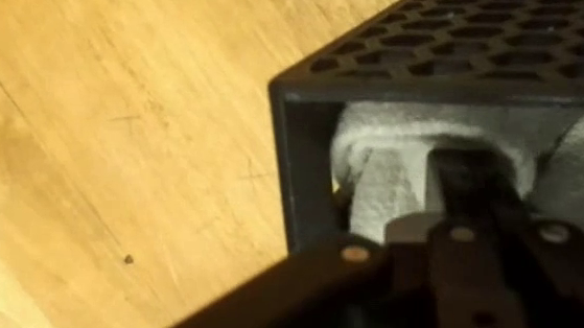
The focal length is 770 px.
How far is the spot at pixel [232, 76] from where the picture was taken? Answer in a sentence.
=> That's 33.0 centimeters.
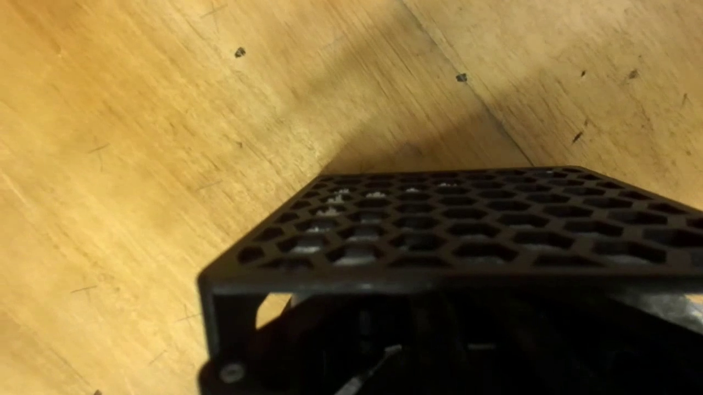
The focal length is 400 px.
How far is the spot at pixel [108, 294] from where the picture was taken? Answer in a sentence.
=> That's 25.4 centimeters.
